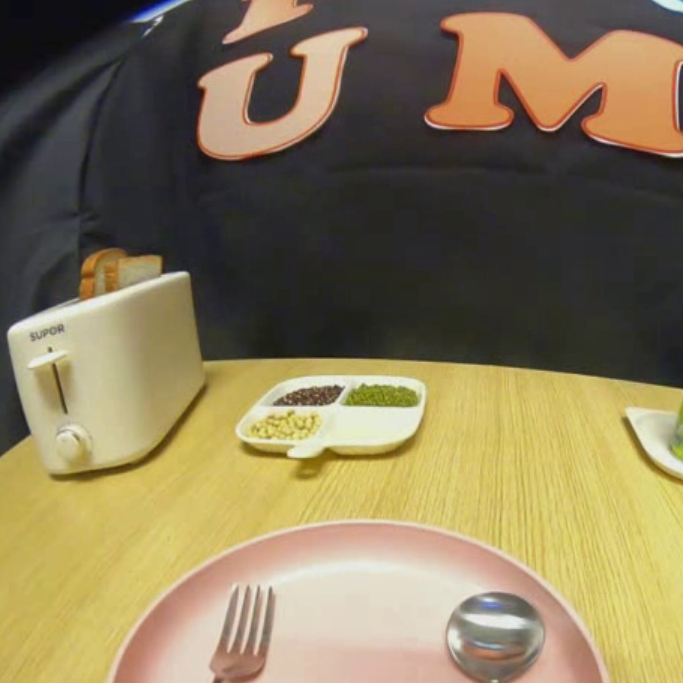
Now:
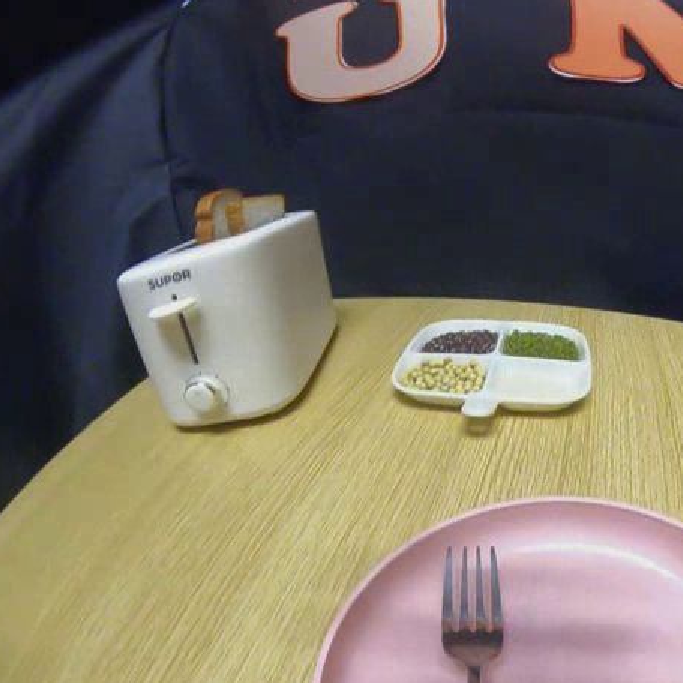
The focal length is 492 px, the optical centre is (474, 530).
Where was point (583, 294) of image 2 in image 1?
[442, 350]
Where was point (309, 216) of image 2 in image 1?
[182, 277]
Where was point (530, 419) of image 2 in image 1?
[357, 461]
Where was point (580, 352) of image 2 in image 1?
[416, 399]
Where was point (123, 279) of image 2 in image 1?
[12, 331]
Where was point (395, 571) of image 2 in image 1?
[192, 592]
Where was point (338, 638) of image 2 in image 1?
[130, 651]
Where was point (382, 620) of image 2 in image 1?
[180, 635]
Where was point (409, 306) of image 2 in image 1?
[275, 367]
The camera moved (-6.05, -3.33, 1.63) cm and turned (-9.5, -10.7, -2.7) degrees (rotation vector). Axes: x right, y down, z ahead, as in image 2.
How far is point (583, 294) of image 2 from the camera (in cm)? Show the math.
Same point in image 1: (442, 350)
Lens distortion: too large to triangulate
Estimated depth ≈ 56.5 cm
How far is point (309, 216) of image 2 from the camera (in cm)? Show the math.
Same point in image 1: (182, 277)
Lens distortion: too large to triangulate
Estimated depth ≈ 31.9 cm
